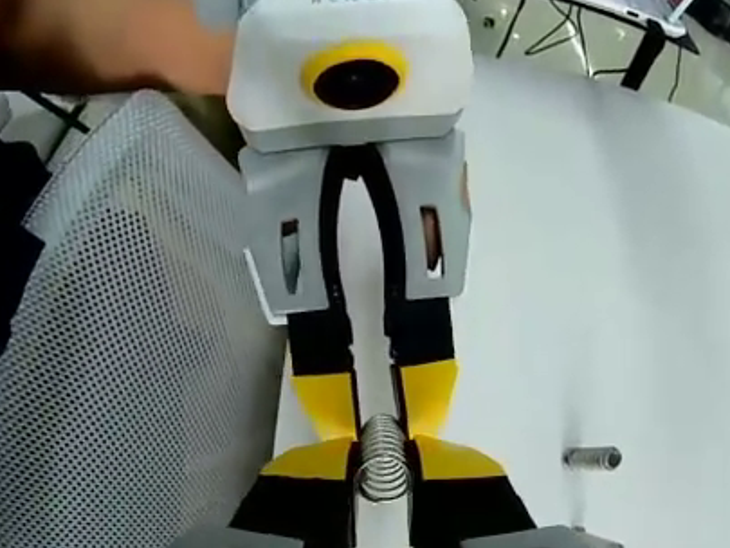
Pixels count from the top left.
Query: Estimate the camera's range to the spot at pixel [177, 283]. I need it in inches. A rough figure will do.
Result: ~8 inches
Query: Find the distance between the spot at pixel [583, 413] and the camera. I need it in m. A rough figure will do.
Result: ~0.23 meters
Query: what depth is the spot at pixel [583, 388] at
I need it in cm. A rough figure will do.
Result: ~24 centimeters
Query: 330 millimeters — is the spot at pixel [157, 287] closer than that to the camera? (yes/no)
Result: yes
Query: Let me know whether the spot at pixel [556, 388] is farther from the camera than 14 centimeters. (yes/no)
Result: yes
